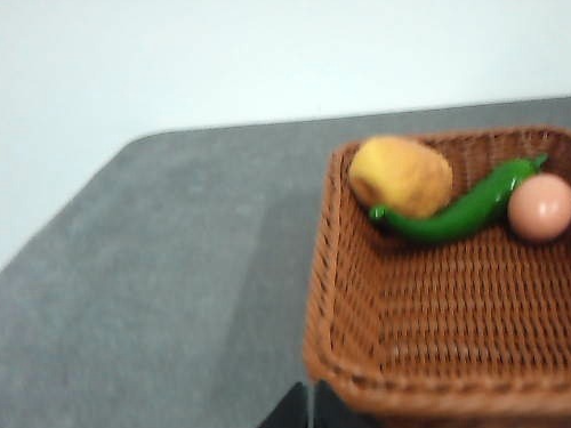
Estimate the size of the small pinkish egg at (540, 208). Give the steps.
Actual span ≈ 4.7 cm
Opposite edges: (516, 233), (566, 183)
Span in pixels = sqrt((566 - 516)^2 + (233 - 183)^2) = 71 px
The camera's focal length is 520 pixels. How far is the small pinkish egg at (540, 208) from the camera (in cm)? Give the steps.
Distance from the camera = focal length * actual span / span in pixels = 520 * 4.7 / 71 = 34.4 cm
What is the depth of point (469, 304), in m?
0.320
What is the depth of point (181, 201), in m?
0.516
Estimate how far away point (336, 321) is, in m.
0.245
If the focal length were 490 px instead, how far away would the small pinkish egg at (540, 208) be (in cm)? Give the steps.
Distance from the camera = focal length * actual span / span in pixels = 490 * 4.7 / 71 = 32.4 cm
